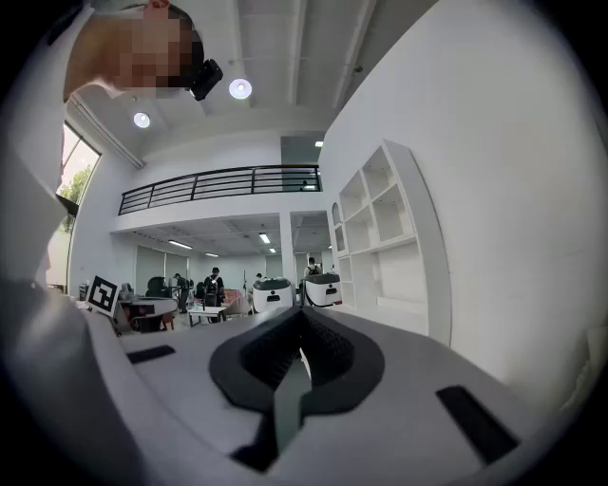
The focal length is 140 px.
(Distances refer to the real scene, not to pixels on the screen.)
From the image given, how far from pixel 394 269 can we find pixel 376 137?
1.228 meters

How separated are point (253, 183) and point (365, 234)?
2675mm

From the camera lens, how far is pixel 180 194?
109.33 inches

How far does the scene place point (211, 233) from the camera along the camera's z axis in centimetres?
387.5

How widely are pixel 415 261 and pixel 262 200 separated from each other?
264.5 cm

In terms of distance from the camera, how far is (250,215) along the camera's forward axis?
2752 millimetres

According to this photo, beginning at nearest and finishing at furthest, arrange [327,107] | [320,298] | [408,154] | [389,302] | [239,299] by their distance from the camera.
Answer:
[408,154] < [389,302] < [320,298] < [239,299] < [327,107]

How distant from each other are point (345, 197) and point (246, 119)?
411.4cm

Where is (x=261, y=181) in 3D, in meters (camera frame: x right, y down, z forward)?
(-0.937, -1.265, 3.069)

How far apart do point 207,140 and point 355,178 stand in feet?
14.122

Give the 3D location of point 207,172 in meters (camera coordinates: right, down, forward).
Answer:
(-2.307, -1.575, 2.914)

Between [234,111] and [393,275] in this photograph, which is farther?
[234,111]

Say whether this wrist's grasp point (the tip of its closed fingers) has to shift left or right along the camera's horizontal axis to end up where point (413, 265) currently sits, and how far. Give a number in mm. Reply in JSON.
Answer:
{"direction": "right", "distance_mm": 804}

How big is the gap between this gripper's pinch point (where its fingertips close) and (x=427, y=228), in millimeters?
844

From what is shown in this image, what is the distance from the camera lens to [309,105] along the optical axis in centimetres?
369.3

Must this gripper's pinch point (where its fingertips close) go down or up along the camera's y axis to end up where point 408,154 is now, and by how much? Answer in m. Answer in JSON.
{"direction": "up", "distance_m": 0.617}

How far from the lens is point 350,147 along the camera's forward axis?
1.632 m

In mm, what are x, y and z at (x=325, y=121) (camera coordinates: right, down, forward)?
(685, -3538, 3616)

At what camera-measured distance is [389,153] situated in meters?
0.713

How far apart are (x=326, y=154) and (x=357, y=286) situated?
2469 mm

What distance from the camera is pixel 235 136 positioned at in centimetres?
323.5

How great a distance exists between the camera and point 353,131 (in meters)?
1.472

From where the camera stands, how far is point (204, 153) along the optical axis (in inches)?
120.93

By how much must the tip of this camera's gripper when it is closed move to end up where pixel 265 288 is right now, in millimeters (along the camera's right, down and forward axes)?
(-469, 597, 1625)

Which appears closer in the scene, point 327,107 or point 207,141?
point 207,141

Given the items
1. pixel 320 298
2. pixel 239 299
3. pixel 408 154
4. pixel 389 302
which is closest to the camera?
pixel 408 154

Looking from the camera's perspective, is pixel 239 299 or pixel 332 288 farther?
pixel 239 299
